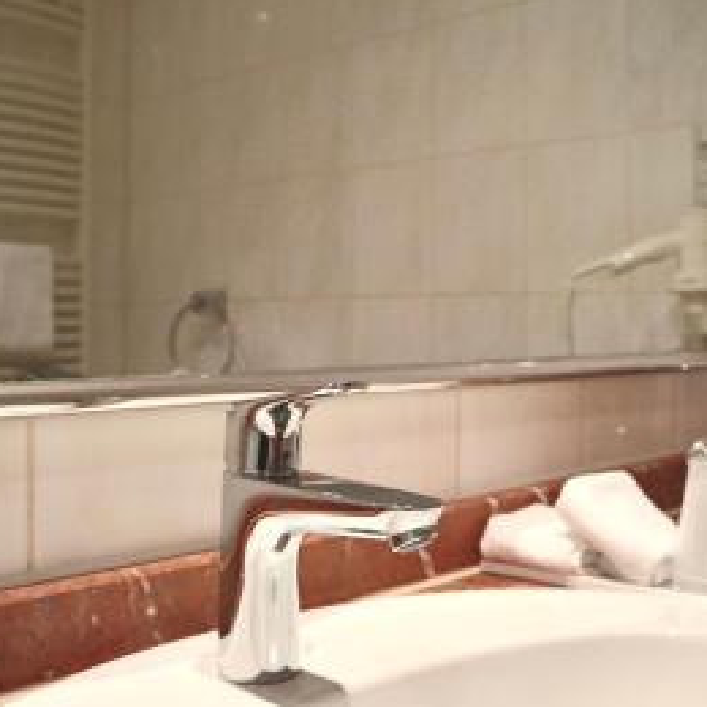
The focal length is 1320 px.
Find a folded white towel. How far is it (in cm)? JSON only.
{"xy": [621, 526], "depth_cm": 91.1}
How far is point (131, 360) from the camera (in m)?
0.800
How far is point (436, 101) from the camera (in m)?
1.107
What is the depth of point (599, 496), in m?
0.934
